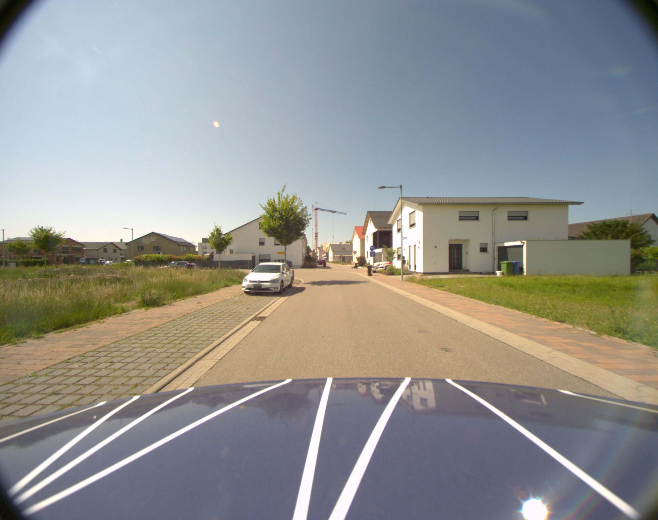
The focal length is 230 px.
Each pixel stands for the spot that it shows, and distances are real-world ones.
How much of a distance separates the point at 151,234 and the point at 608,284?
84200mm

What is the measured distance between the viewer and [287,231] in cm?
1609

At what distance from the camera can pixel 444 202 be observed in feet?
61.3

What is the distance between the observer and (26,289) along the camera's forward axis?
12.3 meters

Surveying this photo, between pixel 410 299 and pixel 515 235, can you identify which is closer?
pixel 410 299

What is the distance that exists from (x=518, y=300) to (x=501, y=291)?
2957 millimetres

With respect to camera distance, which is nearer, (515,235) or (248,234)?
(515,235)

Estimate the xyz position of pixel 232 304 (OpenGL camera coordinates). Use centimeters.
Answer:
(-376, -160, -889)

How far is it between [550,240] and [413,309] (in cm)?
1909

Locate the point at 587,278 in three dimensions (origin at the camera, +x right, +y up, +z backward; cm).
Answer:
(1575, -98, -1413)

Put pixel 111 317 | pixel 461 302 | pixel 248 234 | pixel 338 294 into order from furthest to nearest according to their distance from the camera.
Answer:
pixel 248 234, pixel 338 294, pixel 461 302, pixel 111 317

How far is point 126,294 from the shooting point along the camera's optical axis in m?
8.77

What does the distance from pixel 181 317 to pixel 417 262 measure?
17.8 metres

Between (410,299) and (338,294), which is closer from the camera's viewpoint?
(410,299)

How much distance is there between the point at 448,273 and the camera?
61.3 ft

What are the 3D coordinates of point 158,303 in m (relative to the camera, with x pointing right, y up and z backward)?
(-5.91, -1.39, -7.96)

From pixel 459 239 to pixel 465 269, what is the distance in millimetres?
2587

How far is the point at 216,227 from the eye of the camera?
27034 millimetres

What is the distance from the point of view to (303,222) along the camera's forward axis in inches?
626

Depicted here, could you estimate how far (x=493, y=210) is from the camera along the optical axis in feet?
61.1

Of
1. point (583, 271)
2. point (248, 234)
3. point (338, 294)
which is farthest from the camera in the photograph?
point (248, 234)

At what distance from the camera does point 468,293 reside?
32.5 feet

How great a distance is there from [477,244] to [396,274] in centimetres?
675
